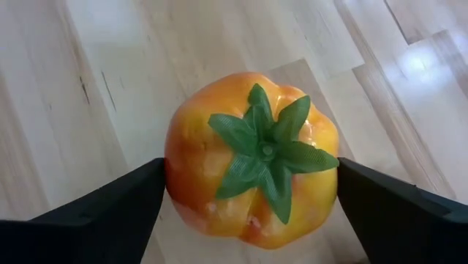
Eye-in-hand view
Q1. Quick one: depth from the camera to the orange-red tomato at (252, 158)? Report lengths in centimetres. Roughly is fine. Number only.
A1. 9

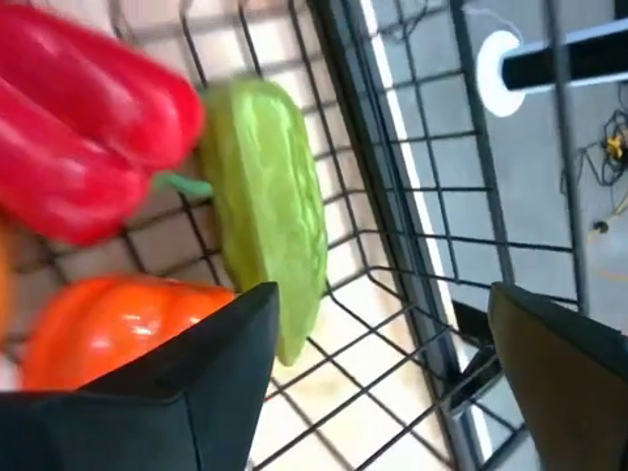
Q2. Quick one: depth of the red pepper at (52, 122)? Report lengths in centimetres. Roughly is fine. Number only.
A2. 12

